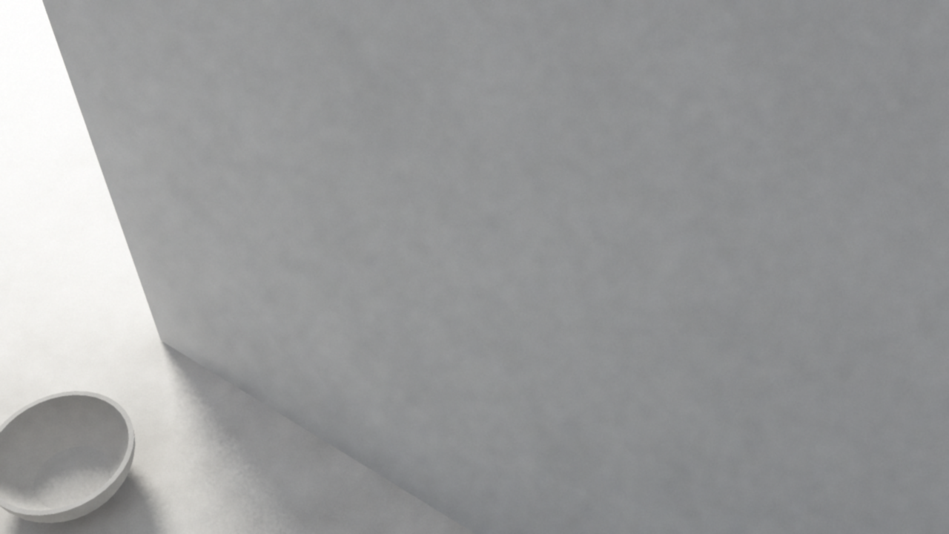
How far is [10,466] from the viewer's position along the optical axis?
65.7 centimetres

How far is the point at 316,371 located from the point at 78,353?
202mm

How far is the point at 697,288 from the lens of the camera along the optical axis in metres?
0.399

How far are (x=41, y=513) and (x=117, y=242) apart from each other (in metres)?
0.246

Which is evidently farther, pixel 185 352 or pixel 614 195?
pixel 185 352

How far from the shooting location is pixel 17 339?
2.444 feet

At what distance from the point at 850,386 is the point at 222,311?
0.386 m

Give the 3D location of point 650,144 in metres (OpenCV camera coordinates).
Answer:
(0.058, -0.040, 0.370)

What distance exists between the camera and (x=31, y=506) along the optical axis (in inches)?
25.45

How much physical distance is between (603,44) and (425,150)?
0.110m

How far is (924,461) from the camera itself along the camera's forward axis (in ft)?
1.262

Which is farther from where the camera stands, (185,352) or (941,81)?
(185,352)

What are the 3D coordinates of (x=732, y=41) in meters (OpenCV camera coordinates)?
(0.075, -0.065, 0.325)

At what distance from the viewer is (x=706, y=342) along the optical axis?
16.30 inches

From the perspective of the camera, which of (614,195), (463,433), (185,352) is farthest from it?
(185,352)

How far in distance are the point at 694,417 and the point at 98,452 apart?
39.1 centimetres

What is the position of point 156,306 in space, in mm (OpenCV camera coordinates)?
(-201, 25, 710)

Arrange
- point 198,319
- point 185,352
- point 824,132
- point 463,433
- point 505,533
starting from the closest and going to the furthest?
point 824,132 < point 463,433 < point 505,533 < point 198,319 < point 185,352

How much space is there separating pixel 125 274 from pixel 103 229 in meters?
0.052

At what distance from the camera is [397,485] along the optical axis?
0.658m

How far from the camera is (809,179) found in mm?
339

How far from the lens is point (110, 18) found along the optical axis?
1.726ft
